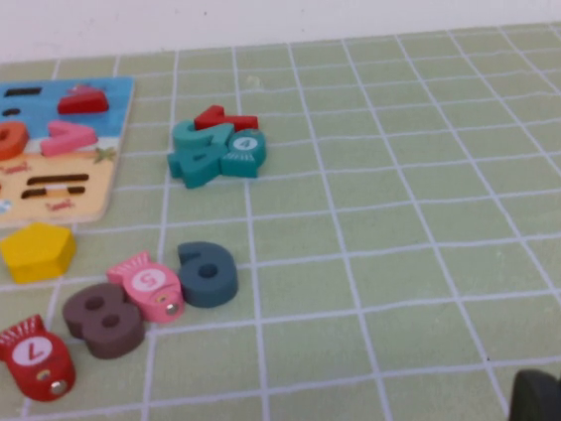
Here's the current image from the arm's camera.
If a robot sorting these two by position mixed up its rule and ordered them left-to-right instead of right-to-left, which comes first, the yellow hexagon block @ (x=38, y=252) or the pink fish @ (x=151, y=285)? the yellow hexagon block
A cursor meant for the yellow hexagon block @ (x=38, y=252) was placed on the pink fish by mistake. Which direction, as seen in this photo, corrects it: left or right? left
